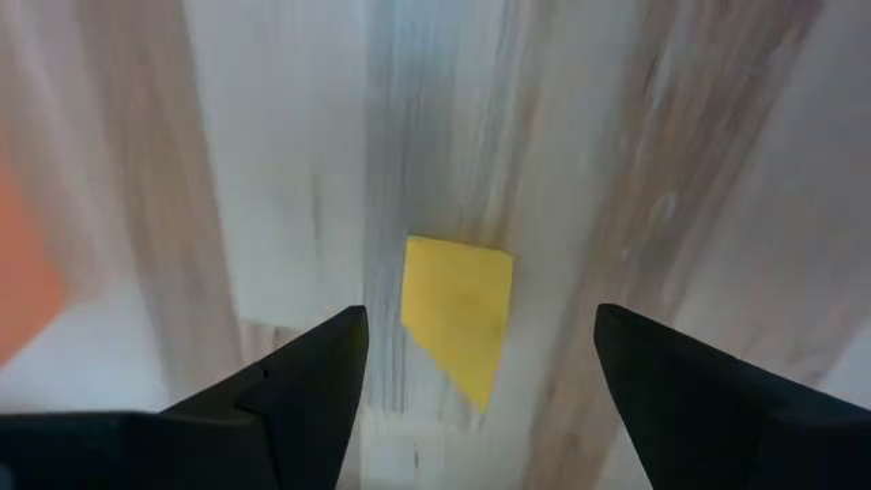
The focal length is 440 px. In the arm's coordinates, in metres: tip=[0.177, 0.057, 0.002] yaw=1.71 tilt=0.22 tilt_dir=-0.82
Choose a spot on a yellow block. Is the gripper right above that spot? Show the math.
Yellow block: pixel (460, 316)
Going straight down, the gripper lands at: (484, 304)
Offset right in the image ≈ -0.007 m
Offset up in the image ≈ -0.004 m
Image right, in the arm's axes = (cos(yaw), sin(yaw)) = (cos(1.71), sin(1.71)) = (-0.139, 0.990)
Image up, in the arm's axes = (-sin(yaw), cos(yaw)) = (-0.990, -0.139)
Move = offset right × image right + offset up × image up = -0.007 × (-0.139, 0.990) + (-0.004) × (-0.990, -0.139) = (0.005, -0.006) m
New position = tip + move = (0.177, 0.057) + (0.005, -0.006) = (0.182, 0.051) m
Distance to move = √(0.005² + (-0.006)²) = 0.008 m
Lined up (within 0.02 m)? 0.008 < 0.02, so yes
